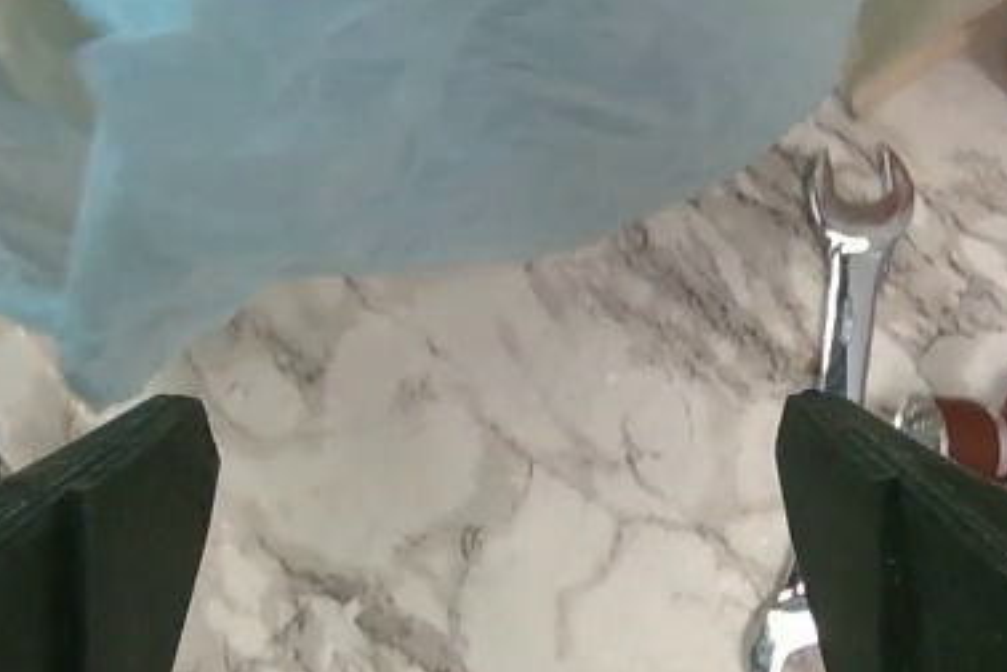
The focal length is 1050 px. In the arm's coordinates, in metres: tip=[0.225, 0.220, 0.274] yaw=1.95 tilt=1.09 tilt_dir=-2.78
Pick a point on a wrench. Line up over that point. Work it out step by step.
Wrench: at (856, 230)
Going straight down, the gripper lands at: (503, 476)
Offset right in the picture ≈ 0.143 m
Offset up in the picture ≈ 0.096 m
Picture right, in the arm's axes = (cos(yaw), sin(yaw)) = (cos(1.95), sin(1.95)) = (-0.370, 0.929)
Picture up, in the arm's axes = (-sin(yaw), cos(yaw)) = (-0.929, -0.370)
Move = offset right * picture right + offset up * picture up = 0.143 * (-0.370, 0.929) + 0.096 * (-0.929, -0.370) = (-0.142, 0.097) m
Target = tip + move = (0.225, 0.220) + (-0.142, 0.097) = (0.083, 0.317) m
Length of the move = sqrt((-0.142)^2 + 0.097^2) = 0.172 m
Lined up before the move (within 0.02 m)? 0.172 >= 0.02, so no
